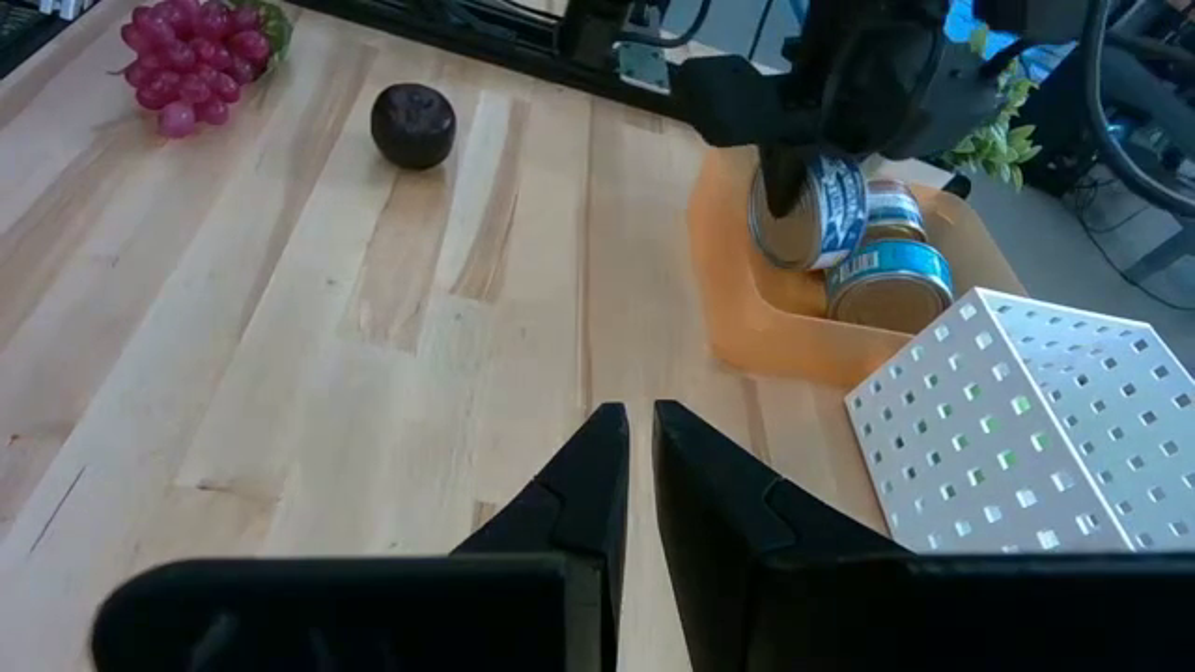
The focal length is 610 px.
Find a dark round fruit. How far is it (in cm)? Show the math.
Location: (413, 118)
Edge pixels: (413, 84), (413, 168)
Apparent span = 168 - 84 = 84 px
Actual span ≈ 5.5 cm
Distance = focal length * actual span / apparent span = 610 * 5.5 / 84 = 39.9 cm
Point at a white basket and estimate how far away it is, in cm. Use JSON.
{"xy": [1022, 419], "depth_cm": 29.6}
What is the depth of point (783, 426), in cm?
39.2
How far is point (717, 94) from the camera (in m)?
0.313
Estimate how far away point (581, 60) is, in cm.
55.2
